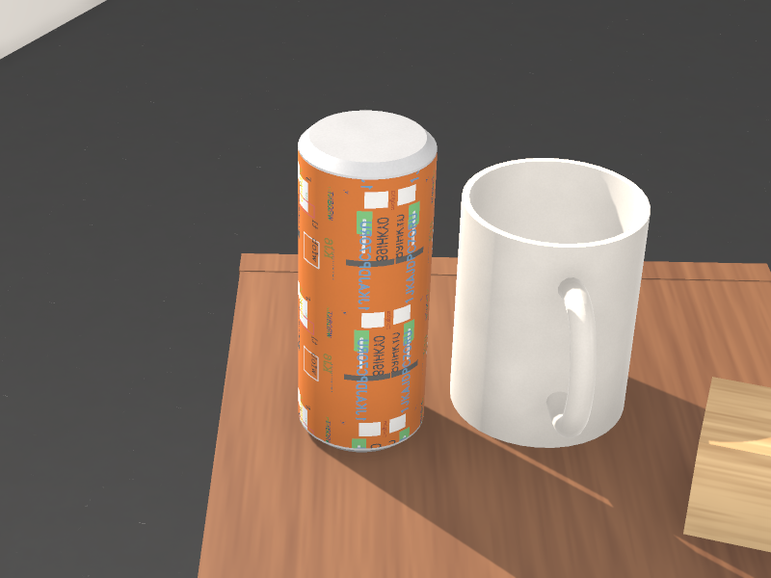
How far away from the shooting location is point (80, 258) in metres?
3.303

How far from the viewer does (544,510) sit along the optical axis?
60.3cm

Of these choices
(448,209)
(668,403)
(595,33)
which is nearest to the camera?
(668,403)

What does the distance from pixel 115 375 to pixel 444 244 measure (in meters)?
0.844

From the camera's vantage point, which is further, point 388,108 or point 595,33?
point 595,33

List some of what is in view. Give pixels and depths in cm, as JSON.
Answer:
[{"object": "can", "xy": [364, 277], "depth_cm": 58.2}]

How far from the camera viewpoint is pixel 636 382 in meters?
0.680

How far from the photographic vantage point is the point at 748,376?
68.7 cm

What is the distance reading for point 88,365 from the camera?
2.961m

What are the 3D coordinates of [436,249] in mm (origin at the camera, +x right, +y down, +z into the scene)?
(112, -89, 3382)

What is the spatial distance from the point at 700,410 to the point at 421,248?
0.522 ft

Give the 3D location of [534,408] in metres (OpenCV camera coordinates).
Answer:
(0.061, 0.049, 0.628)

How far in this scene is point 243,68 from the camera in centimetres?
419.0

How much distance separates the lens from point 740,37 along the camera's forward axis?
4489mm

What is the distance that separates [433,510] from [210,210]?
294.4 centimetres

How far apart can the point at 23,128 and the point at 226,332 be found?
1083 mm

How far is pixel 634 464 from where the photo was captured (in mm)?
629

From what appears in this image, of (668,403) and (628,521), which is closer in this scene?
(628,521)
